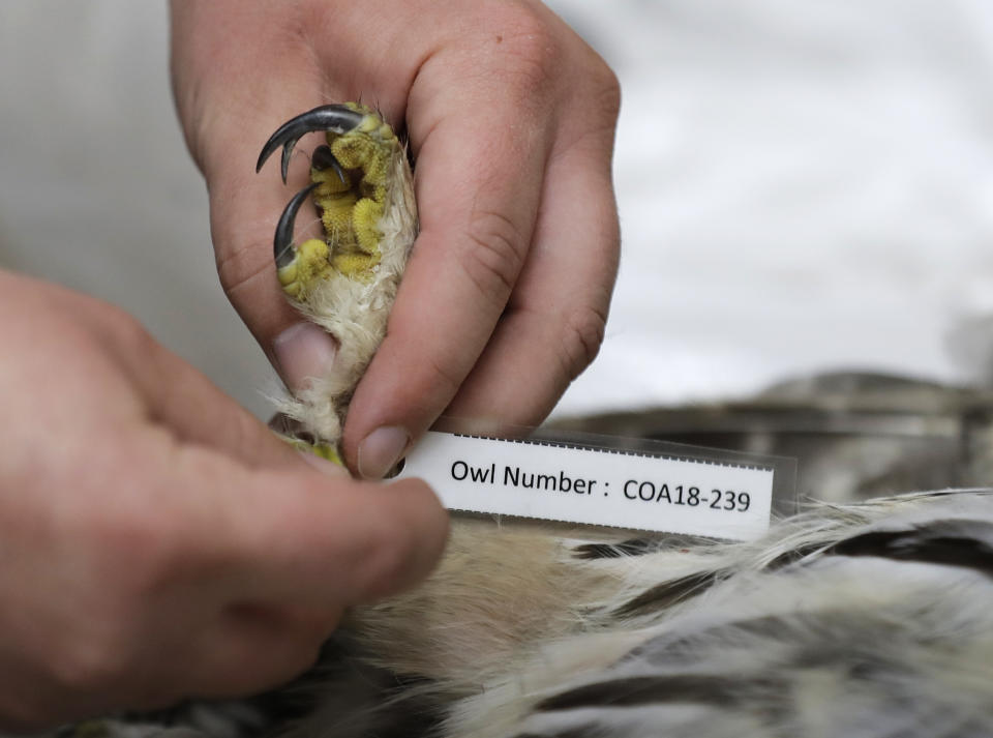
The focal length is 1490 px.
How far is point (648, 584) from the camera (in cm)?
27.9
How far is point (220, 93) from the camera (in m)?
0.335
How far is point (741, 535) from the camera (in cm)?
28.4
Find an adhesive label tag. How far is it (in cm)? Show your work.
Location: (595, 484)
Endpoints: (405, 463), (769, 506)
Size in the image = √((769 - 405)² + (506 - 463)²) = 367 px
Real size ≈ 7.0 cm
Depth = focal length × real size / size in the image = 1490 × 7.0 / 367 = 28.4 cm
